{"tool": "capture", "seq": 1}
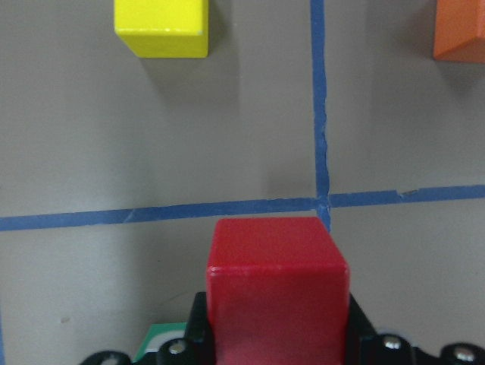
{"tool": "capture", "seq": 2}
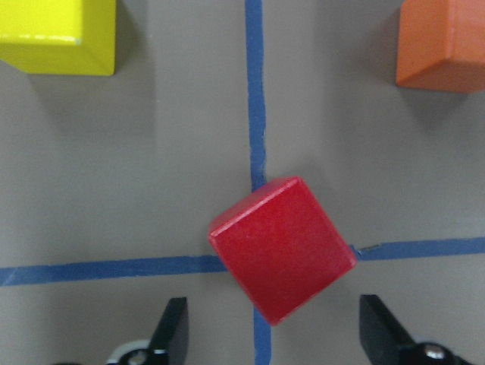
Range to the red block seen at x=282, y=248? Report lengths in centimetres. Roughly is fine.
15
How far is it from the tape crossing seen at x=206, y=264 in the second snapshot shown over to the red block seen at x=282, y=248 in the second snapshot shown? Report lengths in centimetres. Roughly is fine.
6
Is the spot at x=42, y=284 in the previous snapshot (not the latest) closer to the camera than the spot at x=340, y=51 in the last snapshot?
no
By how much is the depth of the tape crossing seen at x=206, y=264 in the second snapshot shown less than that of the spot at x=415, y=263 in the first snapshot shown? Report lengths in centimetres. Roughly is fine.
6
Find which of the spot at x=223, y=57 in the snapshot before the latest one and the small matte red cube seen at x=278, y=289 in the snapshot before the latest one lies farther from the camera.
spot at x=223, y=57 in the snapshot before the latest one
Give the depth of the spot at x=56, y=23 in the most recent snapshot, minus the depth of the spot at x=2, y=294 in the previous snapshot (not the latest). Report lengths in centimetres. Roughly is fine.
-11
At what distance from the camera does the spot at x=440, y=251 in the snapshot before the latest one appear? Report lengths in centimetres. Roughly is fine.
26
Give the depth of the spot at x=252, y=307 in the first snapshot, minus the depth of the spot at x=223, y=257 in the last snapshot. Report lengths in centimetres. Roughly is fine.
-3
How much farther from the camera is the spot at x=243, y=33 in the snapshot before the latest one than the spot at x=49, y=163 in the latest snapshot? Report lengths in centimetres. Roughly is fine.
5
